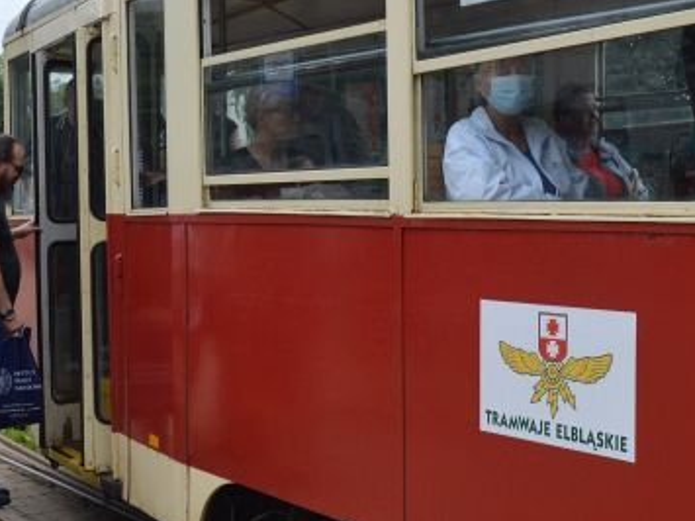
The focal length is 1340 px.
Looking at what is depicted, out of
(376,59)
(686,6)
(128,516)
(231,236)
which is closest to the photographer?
(686,6)

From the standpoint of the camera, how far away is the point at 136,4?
19.5 ft

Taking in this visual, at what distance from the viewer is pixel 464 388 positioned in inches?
156

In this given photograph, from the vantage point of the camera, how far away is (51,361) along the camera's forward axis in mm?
7222

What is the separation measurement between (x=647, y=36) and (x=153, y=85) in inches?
111

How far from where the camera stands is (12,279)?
6909 millimetres

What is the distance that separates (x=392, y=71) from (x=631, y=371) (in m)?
1.32

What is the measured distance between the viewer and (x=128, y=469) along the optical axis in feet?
19.9

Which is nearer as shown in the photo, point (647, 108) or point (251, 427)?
point (647, 108)

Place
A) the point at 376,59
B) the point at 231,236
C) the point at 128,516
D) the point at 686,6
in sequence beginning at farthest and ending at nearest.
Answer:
the point at 128,516 → the point at 231,236 → the point at 376,59 → the point at 686,6

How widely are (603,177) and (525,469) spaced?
2.71ft

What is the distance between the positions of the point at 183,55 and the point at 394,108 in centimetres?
145

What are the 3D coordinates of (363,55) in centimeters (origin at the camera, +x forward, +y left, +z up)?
(444, -5, 67)

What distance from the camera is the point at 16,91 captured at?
25.8 ft

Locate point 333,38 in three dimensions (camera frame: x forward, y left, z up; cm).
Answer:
(456, 5, 75)

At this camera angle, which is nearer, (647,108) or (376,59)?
(647,108)

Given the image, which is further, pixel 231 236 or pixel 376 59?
pixel 231 236

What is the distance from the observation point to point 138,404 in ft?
19.4

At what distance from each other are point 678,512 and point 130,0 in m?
3.66

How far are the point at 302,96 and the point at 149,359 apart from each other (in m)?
1.60

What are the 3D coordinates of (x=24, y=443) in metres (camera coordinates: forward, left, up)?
(9.09, 2.24, -1.27)

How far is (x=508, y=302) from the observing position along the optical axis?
12.6 ft

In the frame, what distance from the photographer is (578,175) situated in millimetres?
3743
